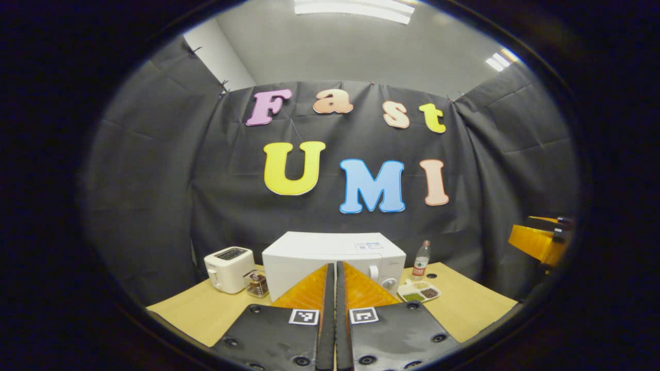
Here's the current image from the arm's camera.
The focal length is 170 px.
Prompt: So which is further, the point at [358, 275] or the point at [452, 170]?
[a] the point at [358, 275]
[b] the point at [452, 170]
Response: b

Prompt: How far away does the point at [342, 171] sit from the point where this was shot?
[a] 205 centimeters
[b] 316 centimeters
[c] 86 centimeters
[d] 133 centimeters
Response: c

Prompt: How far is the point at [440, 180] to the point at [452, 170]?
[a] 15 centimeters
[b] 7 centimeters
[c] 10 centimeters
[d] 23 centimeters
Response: a

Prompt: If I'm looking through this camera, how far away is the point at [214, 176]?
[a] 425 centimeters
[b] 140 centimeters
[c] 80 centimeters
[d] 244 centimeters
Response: c

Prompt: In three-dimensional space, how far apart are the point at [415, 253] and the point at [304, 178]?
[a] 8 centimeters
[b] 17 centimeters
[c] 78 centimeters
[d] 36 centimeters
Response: c

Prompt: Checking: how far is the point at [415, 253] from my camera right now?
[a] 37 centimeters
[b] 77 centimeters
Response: b

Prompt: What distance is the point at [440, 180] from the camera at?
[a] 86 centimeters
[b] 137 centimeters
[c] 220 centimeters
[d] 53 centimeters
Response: a

